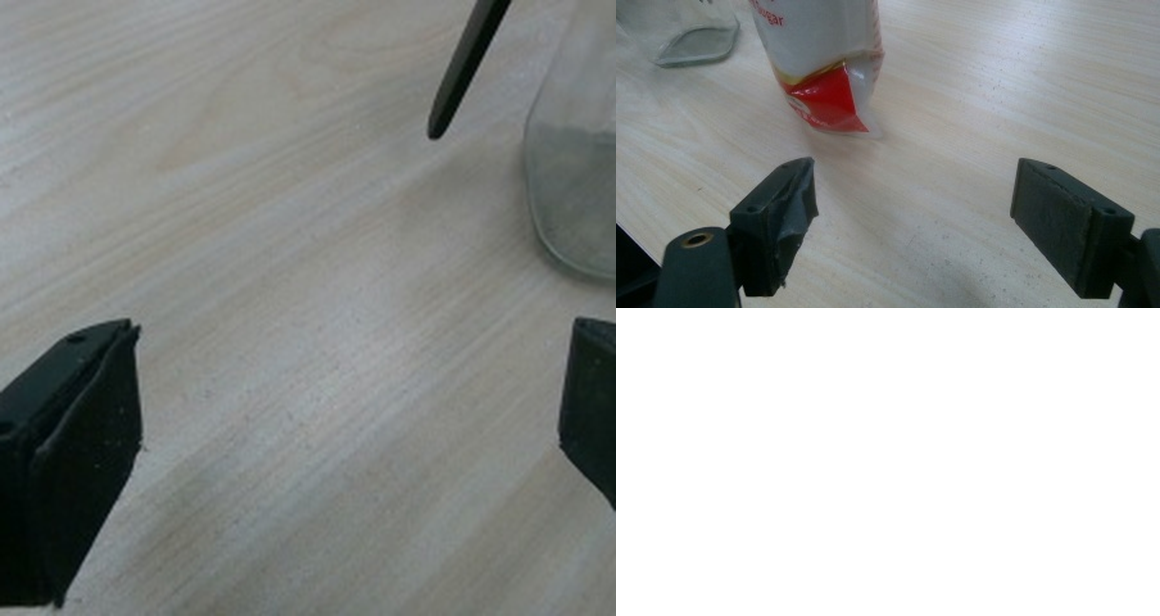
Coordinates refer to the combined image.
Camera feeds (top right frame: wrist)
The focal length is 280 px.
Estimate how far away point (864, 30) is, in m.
0.124
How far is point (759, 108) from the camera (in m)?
0.214
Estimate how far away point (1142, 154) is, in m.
0.172
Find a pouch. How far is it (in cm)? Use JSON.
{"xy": [821, 58], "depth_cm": 12.9}
